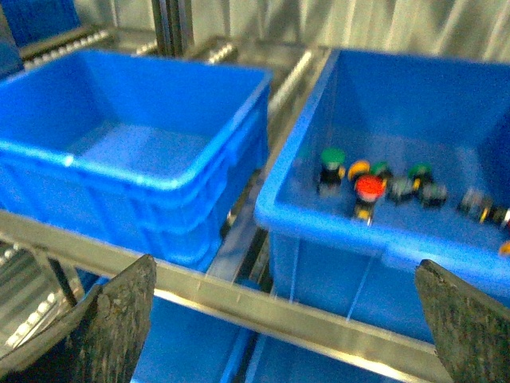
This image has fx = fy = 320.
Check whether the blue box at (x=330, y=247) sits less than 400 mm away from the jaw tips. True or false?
True
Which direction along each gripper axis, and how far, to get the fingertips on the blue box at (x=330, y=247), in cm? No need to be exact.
6 cm right, then 11 cm down, then 15 cm forward
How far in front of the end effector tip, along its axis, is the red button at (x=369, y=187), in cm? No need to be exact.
About 34 cm
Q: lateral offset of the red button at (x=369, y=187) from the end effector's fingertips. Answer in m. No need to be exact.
0.16 m right
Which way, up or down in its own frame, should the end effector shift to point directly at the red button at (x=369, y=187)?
Down
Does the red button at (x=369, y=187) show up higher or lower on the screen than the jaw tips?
Higher
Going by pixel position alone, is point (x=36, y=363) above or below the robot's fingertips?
Below
